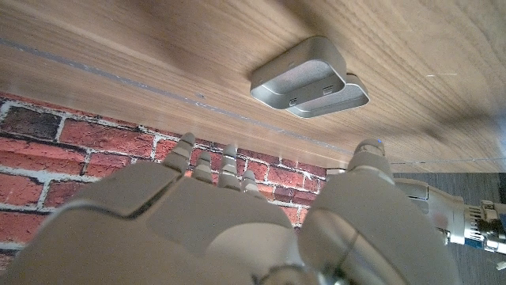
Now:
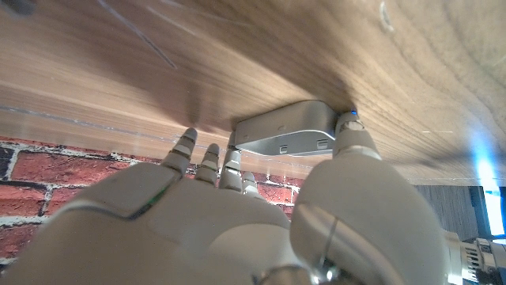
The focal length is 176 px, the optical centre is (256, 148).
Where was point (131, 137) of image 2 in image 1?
[160, 99]
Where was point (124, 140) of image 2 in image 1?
[153, 105]
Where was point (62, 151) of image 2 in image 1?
[98, 121]
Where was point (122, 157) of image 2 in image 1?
[148, 130]
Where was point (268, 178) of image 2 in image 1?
[280, 161]
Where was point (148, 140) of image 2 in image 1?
[173, 104]
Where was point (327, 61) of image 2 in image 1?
out of view
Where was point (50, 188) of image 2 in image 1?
[89, 152]
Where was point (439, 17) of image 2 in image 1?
out of view
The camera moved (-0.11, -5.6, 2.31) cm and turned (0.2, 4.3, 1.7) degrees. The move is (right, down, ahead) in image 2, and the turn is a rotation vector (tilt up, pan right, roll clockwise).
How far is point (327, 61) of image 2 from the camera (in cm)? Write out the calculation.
Match in image 1: out of view, so can't triangulate
Estimated depth ≈ 8.7 cm
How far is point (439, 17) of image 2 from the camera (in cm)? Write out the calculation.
Match in image 1: out of view, so can't triangulate
Estimated depth ≈ 6.3 cm
